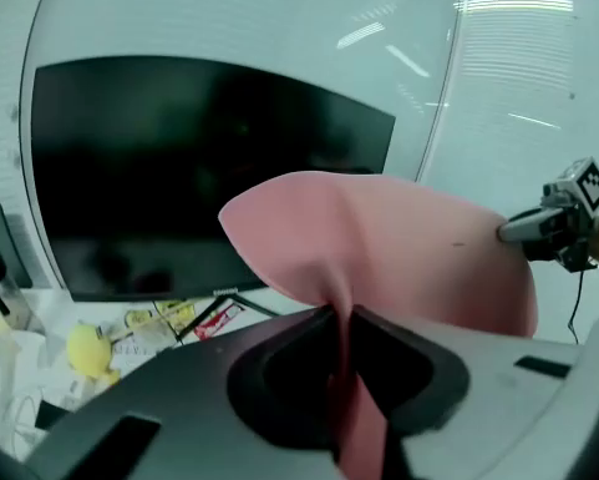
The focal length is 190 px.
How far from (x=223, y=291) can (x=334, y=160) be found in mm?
309

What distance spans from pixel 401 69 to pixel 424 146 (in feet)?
1.09

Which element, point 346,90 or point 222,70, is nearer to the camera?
point 222,70

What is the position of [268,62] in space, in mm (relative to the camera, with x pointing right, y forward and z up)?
(-85, 303, 370)

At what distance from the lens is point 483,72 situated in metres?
0.32

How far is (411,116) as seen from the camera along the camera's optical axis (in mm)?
502

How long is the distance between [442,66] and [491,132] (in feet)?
1.10

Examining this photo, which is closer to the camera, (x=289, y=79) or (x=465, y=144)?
(x=289, y=79)

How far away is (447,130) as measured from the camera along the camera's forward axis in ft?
1.72

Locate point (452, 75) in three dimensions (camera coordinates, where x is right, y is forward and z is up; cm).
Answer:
(59.2, 42.1, 65.7)

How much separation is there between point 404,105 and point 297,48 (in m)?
0.40

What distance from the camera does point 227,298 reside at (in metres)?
0.44

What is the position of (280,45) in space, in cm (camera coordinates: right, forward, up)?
(-6.2, 28.6, 41.2)

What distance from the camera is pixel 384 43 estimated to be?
1.071ft

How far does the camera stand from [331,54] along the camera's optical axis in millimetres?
324

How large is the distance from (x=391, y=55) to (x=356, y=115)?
1.235ft

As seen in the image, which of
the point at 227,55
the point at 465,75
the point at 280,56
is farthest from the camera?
the point at 465,75

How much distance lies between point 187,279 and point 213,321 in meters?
0.13

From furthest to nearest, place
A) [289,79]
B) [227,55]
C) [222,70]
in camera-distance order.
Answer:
[227,55]
[289,79]
[222,70]

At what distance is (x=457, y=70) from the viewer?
397 millimetres

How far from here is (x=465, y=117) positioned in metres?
0.45

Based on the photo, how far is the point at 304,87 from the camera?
0.22m

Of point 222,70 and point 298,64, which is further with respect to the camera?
point 298,64
